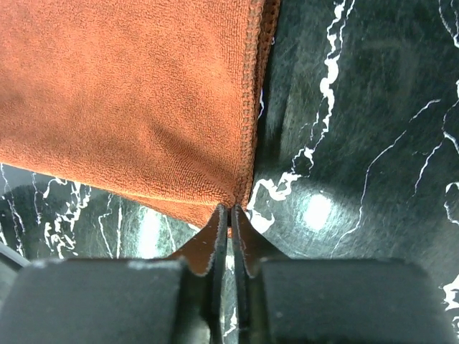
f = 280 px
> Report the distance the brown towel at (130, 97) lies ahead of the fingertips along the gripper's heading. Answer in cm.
8.5 cm
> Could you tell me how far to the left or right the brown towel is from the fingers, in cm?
Left: 6.9 cm
